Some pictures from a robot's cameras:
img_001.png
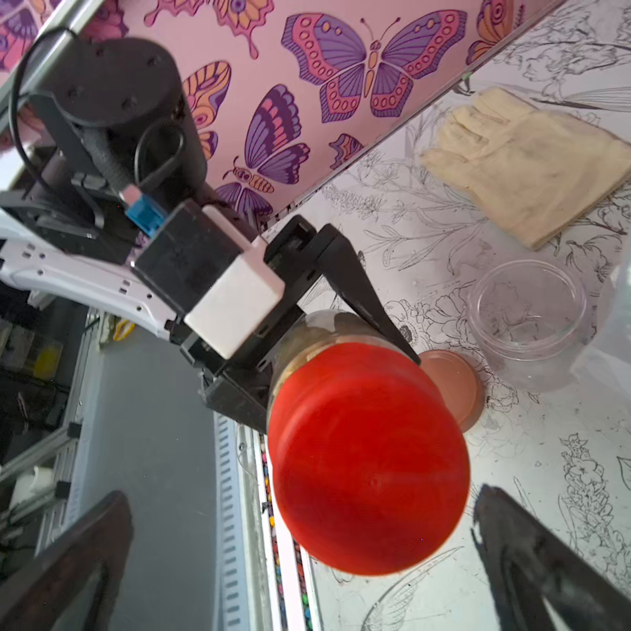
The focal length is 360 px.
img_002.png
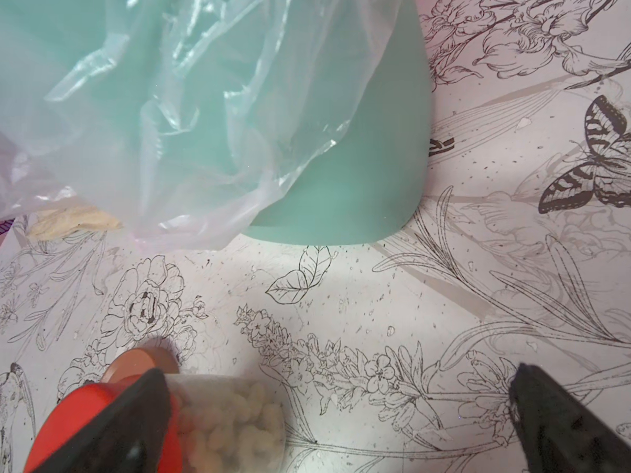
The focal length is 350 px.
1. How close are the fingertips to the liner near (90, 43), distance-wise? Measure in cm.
The straight-line distance between the gripper tips and the liner near (90, 43) is 10.2 cm.
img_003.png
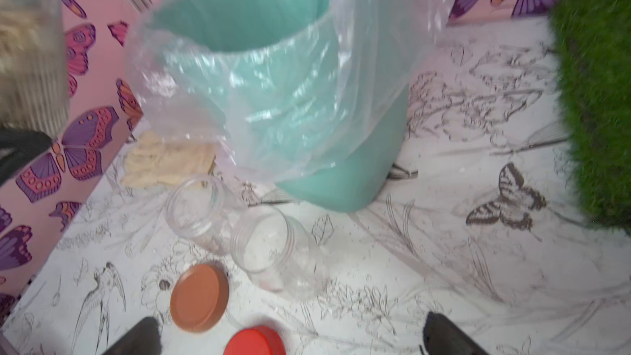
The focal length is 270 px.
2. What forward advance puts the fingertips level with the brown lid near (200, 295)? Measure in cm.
The forward offset of the brown lid near (200, 295) from the gripper's fingertips along the approach axis is 20.0 cm.
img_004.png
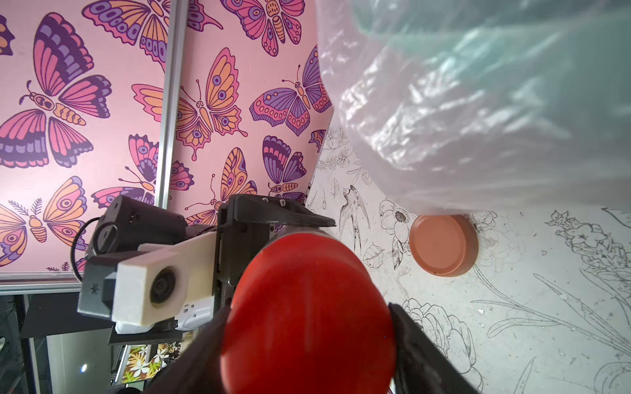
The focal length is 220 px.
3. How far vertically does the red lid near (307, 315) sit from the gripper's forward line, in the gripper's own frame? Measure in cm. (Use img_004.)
The up/down move of the end effector in its own frame that lines it up with the red lid near (307, 315) is 2.4 cm up.
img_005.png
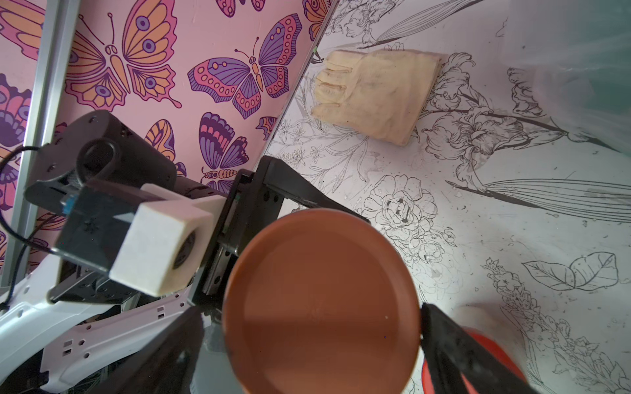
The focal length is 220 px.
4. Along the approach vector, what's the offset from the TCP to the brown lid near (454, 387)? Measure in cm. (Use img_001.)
The forward distance from the fingertips along the approach axis to the brown lid near (454, 387) is 22.7 cm.
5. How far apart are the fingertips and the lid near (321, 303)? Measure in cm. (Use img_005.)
Distance from the claw tips to the lid near (321, 303) is estimated at 1.2 cm.
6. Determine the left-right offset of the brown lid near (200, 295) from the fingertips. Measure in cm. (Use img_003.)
To be in line with the brown lid near (200, 295), the fingertips should slide 12.5 cm to the left.
